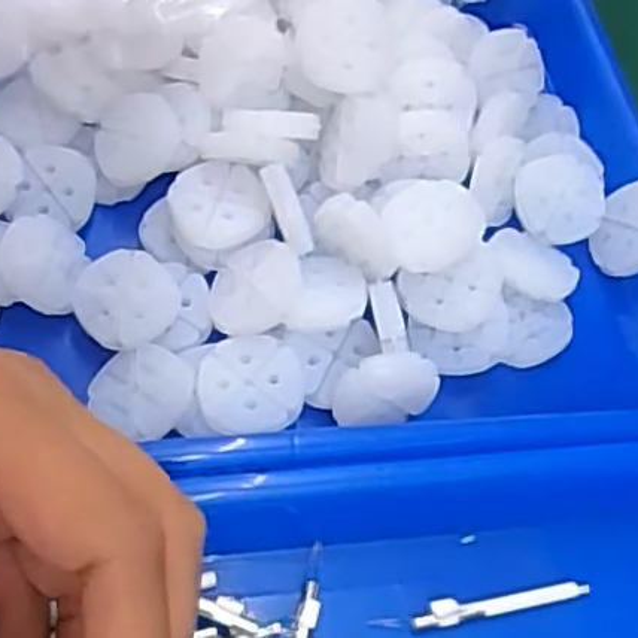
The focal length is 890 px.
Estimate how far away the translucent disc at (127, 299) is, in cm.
32.2
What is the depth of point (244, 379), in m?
0.30
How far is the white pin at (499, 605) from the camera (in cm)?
28.6
